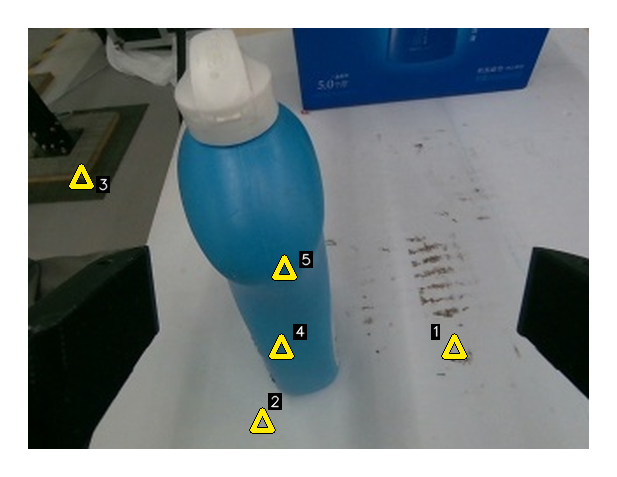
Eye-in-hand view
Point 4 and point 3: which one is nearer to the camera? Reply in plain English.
Point 4, it seems.
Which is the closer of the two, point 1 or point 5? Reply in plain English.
Point 5, it seems.
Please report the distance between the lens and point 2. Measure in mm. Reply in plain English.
Roughly 236 millimetres.
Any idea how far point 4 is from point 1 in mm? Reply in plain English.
They're about 130 millimetres apart.
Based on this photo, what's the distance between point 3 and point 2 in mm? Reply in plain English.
About 1482 millimetres, straight-line.
